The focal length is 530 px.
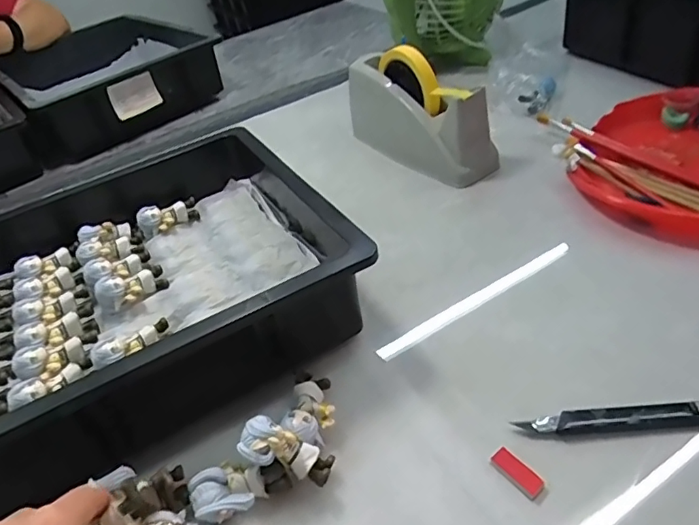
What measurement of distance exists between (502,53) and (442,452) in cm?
62.6

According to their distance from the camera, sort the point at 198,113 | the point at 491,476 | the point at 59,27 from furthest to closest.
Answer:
the point at 59,27
the point at 198,113
the point at 491,476

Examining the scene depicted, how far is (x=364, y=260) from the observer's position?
398 millimetres

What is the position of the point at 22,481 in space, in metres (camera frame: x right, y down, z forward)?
(-0.238, 0.160, 0.387)

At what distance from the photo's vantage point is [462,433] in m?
0.37

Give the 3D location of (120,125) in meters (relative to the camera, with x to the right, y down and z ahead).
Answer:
(-0.353, -0.211, 0.819)

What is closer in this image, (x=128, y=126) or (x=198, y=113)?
(x=128, y=126)

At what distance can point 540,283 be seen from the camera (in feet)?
1.50

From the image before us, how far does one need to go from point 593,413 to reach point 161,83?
76.6 centimetres

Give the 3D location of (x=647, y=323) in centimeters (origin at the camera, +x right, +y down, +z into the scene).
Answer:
(24.5, 5.0, 43.7)

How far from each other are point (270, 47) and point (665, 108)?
2.470 ft

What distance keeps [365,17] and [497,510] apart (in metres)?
1.08

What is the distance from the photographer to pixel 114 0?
224.3 centimetres

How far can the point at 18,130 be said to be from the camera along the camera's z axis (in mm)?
755

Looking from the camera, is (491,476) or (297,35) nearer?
(491,476)

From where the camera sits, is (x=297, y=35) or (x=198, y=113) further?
(x=297, y=35)

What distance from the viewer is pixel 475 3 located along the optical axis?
2.477 feet

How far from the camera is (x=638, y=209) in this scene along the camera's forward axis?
49.1 centimetres

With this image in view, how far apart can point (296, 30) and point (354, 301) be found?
0.89 meters

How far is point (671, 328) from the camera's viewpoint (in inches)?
16.98

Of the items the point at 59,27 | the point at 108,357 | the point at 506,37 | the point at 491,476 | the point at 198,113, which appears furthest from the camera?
the point at 59,27

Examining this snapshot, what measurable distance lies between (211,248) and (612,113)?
19.96 inches

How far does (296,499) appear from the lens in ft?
1.15
